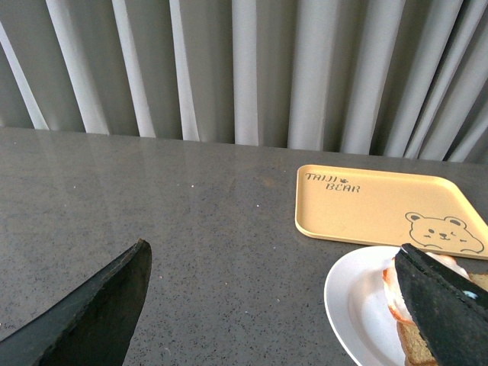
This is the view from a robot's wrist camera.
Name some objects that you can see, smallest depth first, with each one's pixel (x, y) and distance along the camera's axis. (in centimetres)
bread slice: [415, 350], 30.4 cm
bacon slice: [397, 308], 33.6 cm
white plate: [357, 313], 35.2 cm
yellow tray: [431, 213], 52.2 cm
gray curtain: [408, 78], 61.6 cm

